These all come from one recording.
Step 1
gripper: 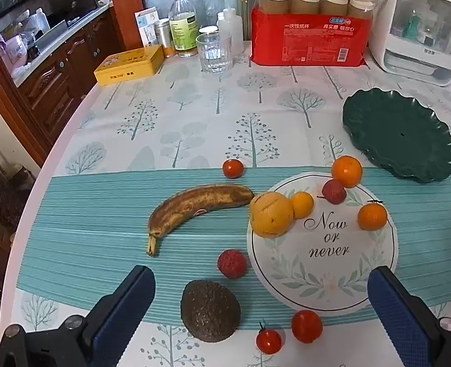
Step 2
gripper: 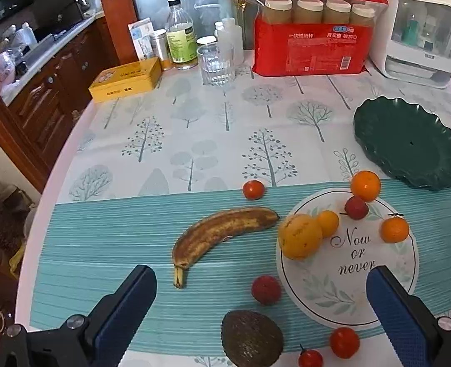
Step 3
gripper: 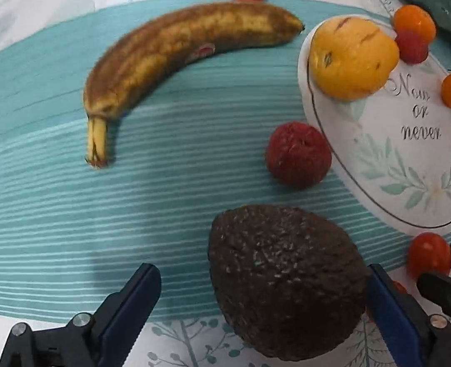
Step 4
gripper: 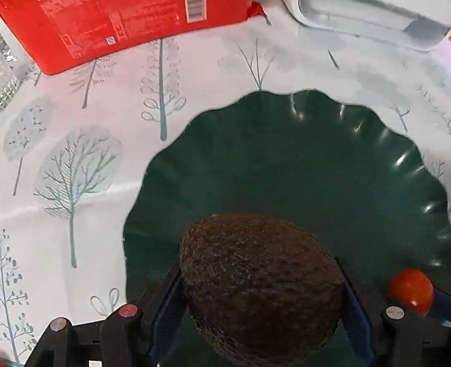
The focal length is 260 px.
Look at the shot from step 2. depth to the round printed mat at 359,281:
0.272 m
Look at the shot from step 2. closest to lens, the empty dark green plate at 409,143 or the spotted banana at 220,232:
the spotted banana
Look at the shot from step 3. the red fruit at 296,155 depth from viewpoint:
0.115 m
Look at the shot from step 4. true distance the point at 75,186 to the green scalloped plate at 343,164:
0.222 m
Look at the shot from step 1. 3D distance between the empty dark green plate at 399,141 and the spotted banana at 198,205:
0.365 m
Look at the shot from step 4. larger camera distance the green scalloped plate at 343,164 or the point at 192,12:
the point at 192,12
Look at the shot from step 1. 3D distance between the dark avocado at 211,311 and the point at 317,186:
0.228 m
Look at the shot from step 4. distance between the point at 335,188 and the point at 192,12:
0.235 m
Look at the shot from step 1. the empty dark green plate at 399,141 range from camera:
0.377 m
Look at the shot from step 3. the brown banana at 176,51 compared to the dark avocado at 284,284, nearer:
the dark avocado
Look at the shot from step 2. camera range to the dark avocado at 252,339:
0.209 m
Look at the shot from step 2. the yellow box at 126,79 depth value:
0.569 m
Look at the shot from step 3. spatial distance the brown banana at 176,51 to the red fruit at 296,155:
0.086 m
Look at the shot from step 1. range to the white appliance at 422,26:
0.402 m
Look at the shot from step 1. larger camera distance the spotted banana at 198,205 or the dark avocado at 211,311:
the spotted banana
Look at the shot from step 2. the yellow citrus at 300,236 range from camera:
0.270 m
